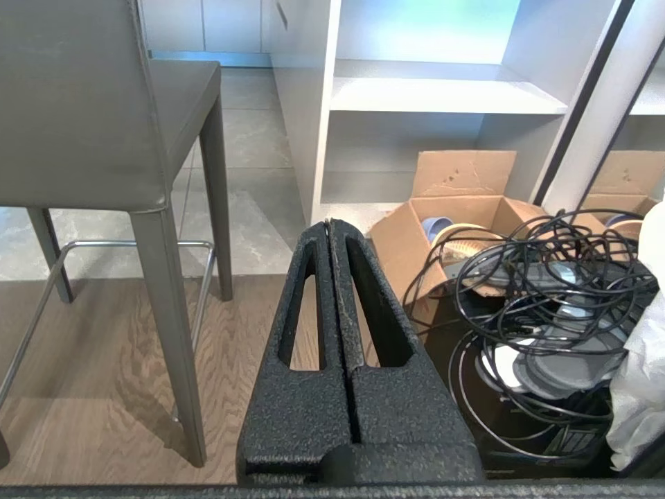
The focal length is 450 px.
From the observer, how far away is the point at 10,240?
3.845ft

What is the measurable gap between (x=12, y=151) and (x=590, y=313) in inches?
30.48

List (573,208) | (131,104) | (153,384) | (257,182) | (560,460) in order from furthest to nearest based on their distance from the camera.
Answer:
(257,182) > (573,208) > (153,384) > (560,460) > (131,104)

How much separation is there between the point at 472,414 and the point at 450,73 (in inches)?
33.71

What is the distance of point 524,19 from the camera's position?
118.1cm

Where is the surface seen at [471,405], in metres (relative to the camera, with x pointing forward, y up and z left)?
(0.694, -0.235, -0.207)

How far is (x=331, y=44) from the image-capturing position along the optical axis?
0.863 metres

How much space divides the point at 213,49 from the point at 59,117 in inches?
92.39

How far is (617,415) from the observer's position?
0.651m

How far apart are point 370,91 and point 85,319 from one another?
0.835 m

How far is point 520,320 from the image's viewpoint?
2.383 feet

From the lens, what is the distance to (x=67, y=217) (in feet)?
4.223

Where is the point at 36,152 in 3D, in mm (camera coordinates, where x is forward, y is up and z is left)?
(401, 92, 282)

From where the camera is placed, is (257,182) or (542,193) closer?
(542,193)

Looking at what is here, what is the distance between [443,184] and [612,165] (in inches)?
17.14

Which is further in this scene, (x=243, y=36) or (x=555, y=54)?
(x=243, y=36)

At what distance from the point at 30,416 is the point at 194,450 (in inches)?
13.71

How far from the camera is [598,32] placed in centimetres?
96.2

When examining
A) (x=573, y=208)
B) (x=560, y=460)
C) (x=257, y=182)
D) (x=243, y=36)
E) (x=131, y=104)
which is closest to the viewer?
(x=131, y=104)

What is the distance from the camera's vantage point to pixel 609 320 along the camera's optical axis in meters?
0.694

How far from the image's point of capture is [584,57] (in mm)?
999

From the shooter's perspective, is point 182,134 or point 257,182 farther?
point 257,182

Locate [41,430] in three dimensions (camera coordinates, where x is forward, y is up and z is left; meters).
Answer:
(0.776, -0.334, 0.537)
